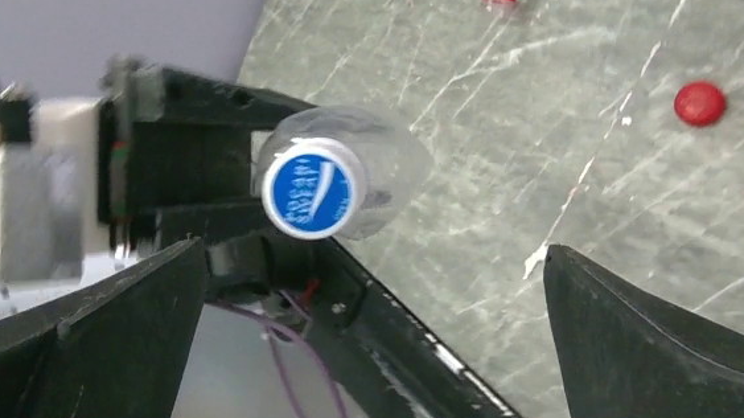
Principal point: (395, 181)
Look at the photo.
**I need the 3D location of the small pale translucent plastic bottle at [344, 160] in the camera's coordinate frame (x right, y down, z forward). What is it in cm?**
[-1.6, -0.6, 17.7]

